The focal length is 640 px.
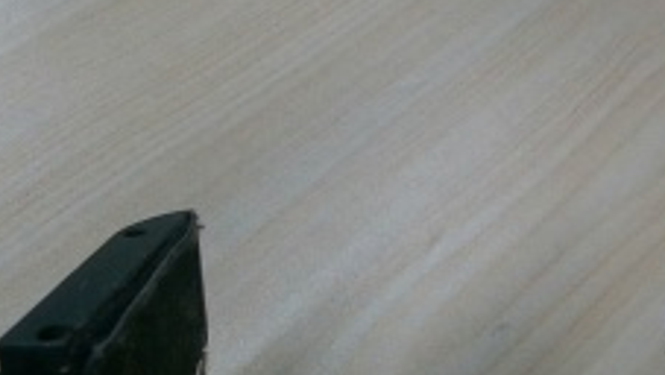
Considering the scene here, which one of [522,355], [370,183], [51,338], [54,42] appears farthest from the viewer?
[54,42]

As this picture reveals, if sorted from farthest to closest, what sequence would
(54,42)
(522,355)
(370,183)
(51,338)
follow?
(54,42) > (370,183) > (522,355) > (51,338)

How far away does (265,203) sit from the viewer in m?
0.143

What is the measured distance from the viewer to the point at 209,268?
0.445 feet

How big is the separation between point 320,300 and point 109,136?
0.064m

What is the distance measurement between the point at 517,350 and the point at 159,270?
7.6 centimetres

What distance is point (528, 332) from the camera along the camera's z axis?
12.6cm

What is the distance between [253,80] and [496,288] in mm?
78

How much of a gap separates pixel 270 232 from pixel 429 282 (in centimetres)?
3.6

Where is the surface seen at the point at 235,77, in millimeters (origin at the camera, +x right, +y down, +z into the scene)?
(-24, -27, 162)

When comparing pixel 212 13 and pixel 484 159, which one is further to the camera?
pixel 212 13

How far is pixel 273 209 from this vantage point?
5.60 inches

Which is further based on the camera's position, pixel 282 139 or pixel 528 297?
pixel 282 139

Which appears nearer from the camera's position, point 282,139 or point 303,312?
point 303,312

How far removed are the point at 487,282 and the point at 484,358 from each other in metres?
0.016

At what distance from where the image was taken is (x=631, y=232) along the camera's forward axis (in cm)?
13.7

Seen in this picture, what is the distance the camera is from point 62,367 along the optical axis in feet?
0.209

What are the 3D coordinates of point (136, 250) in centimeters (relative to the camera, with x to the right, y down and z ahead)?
(-2.5, 0.8, 8.5)

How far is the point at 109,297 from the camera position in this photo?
0.073 meters

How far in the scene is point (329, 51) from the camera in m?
0.166

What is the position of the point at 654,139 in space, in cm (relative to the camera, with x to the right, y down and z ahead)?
(8.0, -1.2, 15.0)

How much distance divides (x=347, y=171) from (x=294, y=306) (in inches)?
1.35

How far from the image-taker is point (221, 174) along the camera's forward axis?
0.484 feet
